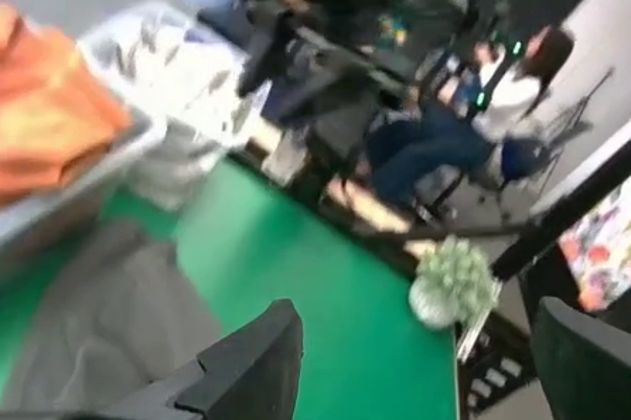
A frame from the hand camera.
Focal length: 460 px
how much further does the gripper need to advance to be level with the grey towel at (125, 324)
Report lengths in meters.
0.30
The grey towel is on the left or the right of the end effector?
left
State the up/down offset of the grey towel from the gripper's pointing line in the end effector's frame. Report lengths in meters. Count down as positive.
0.17
